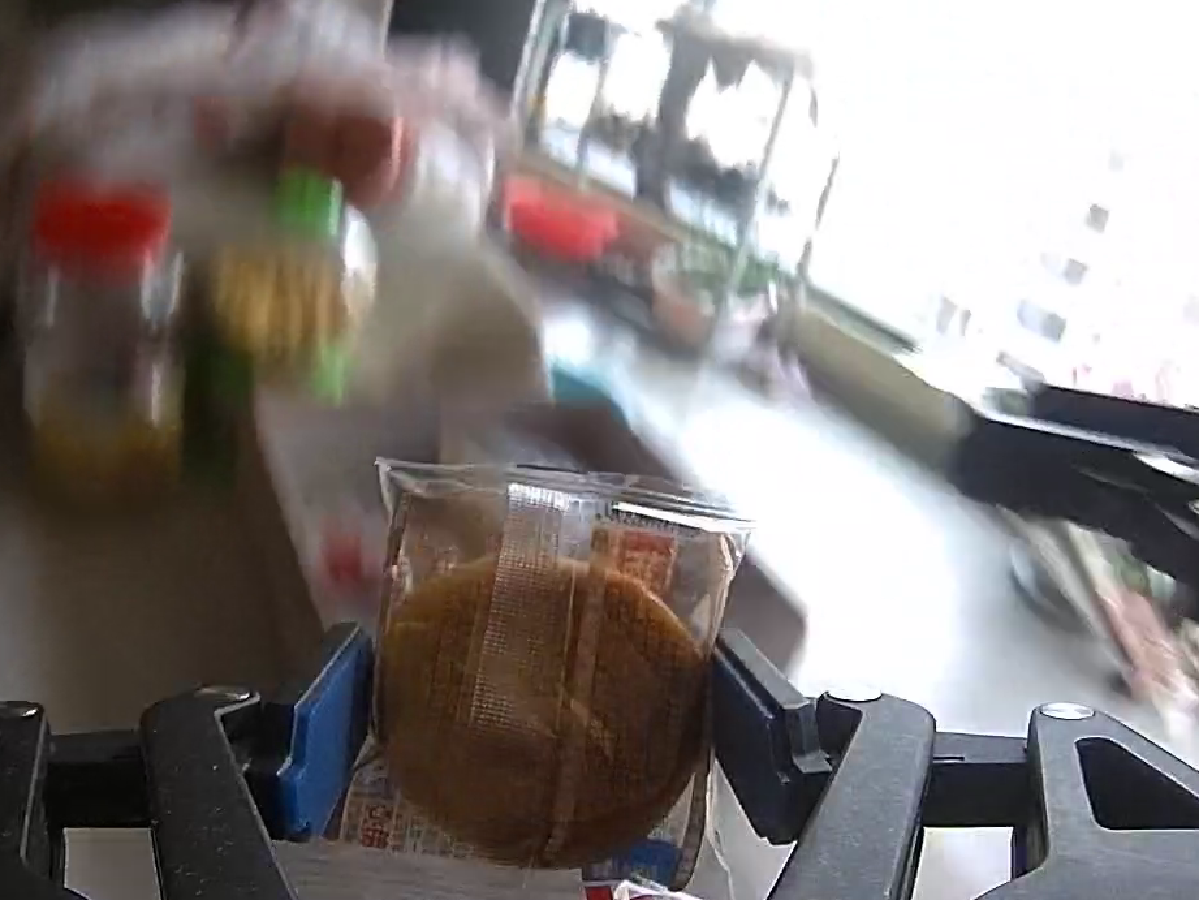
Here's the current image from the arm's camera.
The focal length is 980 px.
Should a person facing the camera turn left to look at the red-capped jar located at (x=96, y=335)?
[a] no
[b] yes

[a]

With only leftward moves allowed in the camera's view, which of the green-capped jar located at (x=294, y=297) or the red-capped jar located at (x=96, y=335) should be moved to close the gap between them?
[a] the green-capped jar
[b] the red-capped jar

[a]

